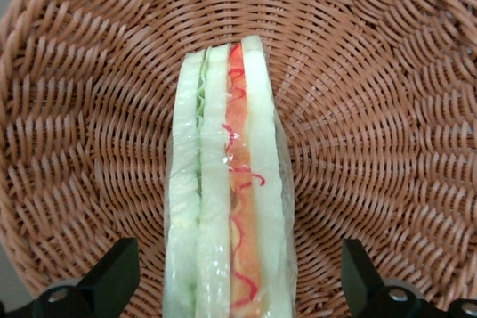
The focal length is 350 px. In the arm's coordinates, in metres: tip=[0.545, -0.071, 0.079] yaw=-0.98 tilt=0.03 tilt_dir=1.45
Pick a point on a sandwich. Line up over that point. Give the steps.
Sandwich: pixel (229, 200)
Spot straight below the gripper: (242, 244)
Error right in the image ≈ -0.004 m
Error up in the image ≈ 0.029 m
Image right, in the arm's axes = (cos(yaw), sin(yaw)) = (cos(-0.98), sin(-0.98)) = (0.557, -0.830)
Image up, in the arm's axes = (-sin(yaw), cos(yaw)) = (0.830, 0.557)
Move = error right * image right + error up * image up = -0.004 * (0.557, -0.830) + 0.029 * (0.830, 0.557) = (0.022, 0.019) m
New position = tip + move = (0.545, -0.071) + (0.022, 0.019) = (0.567, -0.052) m
Length of the move = sqrt(0.022^2 + 0.019^2) = 0.029 m
Lined up before moving (within 0.02 m)? 0.029 >= 0.02, so no
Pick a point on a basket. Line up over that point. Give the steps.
Basket: pixel (408, 93)
Spot straight below the gripper: (242, 244)
Error right in the image ≈ 0.099 m
Error up in the image ≈ 0.069 m
Image right, in the arm's axes = (cos(yaw), sin(yaw)) = (cos(-0.98), sin(-0.98)) = (0.557, -0.830)
Image up, in the arm's axes = (-sin(yaw), cos(yaw)) = (0.830, 0.557)
Move = error right * image right + error up * image up = 0.099 * (0.557, -0.830) + 0.069 * (0.830, 0.557) = (0.112, -0.044) m
New position = tip + move = (0.545, -0.071) + (0.112, -0.044) = (0.657, -0.115) m
Length of the move = sqrt(0.112^2 + (-0.044)^2) = 0.120 m
Lined up before moving (within 0.02 m)? 0.120 >= 0.02, so no
